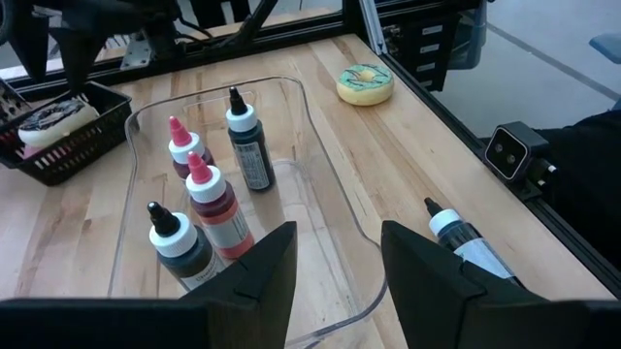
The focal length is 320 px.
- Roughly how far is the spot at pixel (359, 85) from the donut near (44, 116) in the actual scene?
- Approx. 411mm
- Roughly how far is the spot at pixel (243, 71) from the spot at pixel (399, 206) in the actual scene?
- Approx. 384mm
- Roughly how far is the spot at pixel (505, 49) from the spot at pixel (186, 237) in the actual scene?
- Approx. 2564mm
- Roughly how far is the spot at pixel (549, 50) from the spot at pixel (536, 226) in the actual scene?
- Approx. 2422mm
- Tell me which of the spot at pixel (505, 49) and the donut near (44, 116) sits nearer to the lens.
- The donut near (44, 116)
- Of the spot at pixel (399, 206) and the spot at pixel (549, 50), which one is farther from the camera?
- The spot at pixel (549, 50)
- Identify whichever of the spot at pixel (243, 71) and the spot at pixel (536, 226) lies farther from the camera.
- The spot at pixel (243, 71)
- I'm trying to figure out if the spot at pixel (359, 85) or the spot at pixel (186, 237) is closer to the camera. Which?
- The spot at pixel (186, 237)
